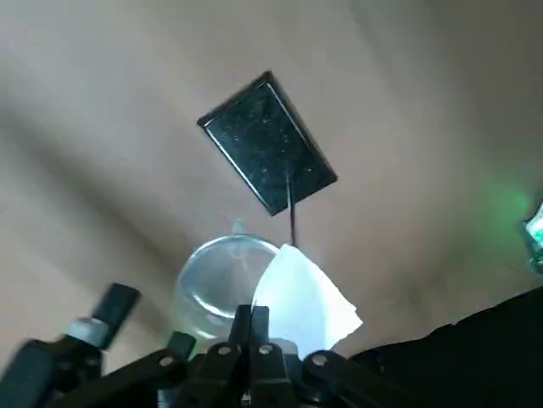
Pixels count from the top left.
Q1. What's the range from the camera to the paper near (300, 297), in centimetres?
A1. 17.1 cm

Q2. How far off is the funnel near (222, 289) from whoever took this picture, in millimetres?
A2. 247 mm

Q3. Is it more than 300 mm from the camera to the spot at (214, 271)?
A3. no

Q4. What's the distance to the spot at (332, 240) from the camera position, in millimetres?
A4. 630 mm

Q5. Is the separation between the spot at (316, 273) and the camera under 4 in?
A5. no

